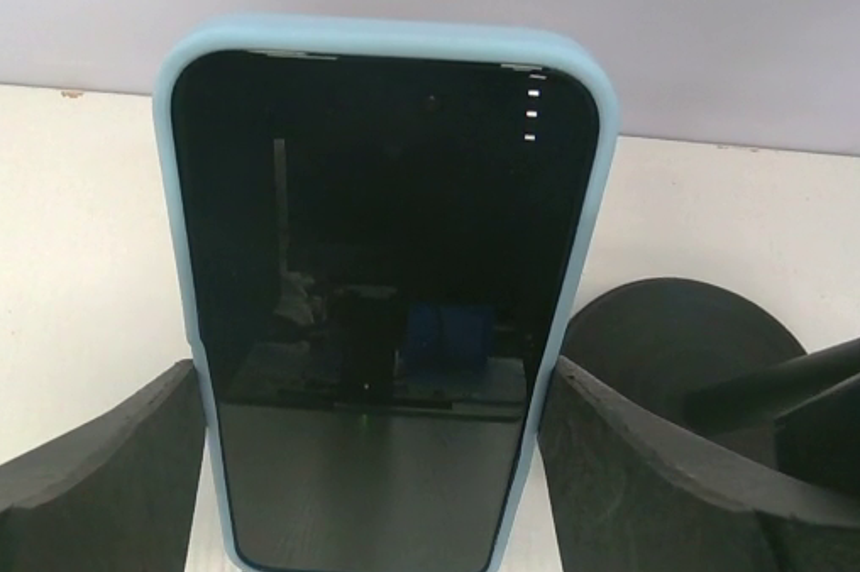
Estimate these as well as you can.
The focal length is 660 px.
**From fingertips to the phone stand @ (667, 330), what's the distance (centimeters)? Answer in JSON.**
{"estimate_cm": 15.5}

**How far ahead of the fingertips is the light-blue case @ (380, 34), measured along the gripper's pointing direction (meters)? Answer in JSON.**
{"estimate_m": 0.010}

